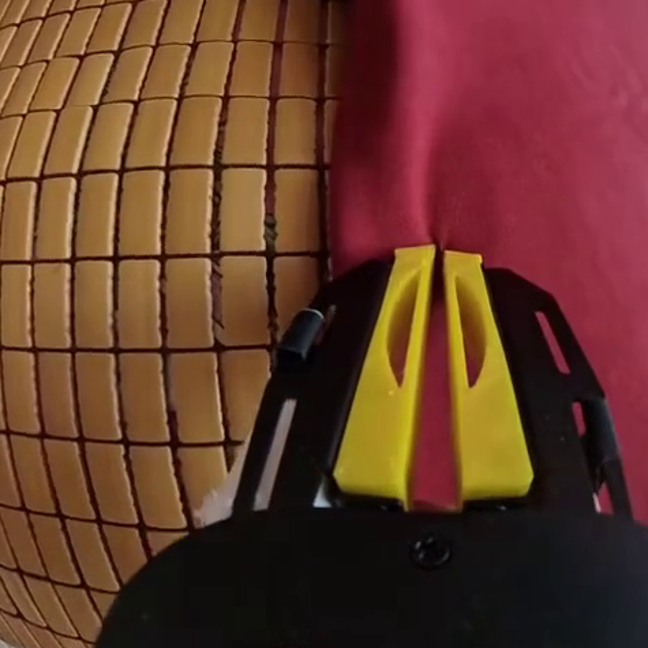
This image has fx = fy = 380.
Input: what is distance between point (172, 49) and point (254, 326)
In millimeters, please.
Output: The 3D distance between point (172, 49) and point (254, 326) comes to 157 millimeters.
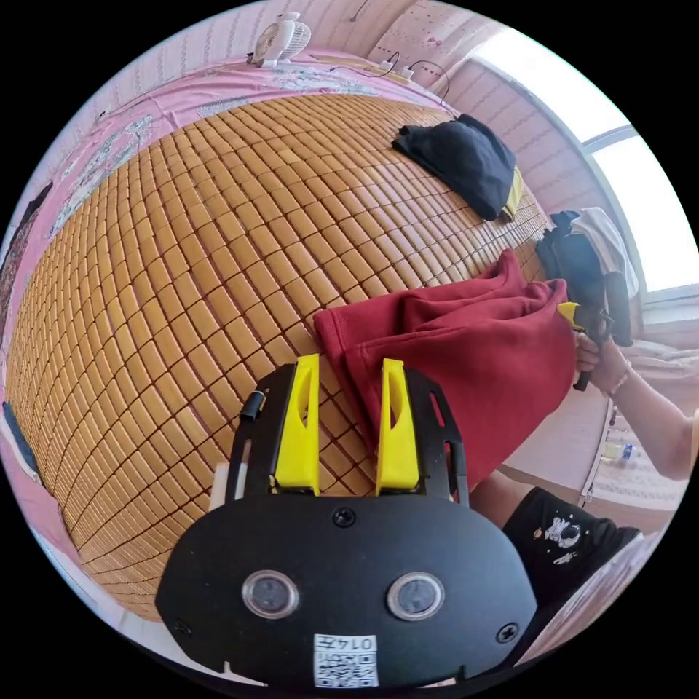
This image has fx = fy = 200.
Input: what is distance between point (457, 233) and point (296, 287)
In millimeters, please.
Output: The 3D distance between point (457, 233) and point (296, 287) comes to 274 millimeters.
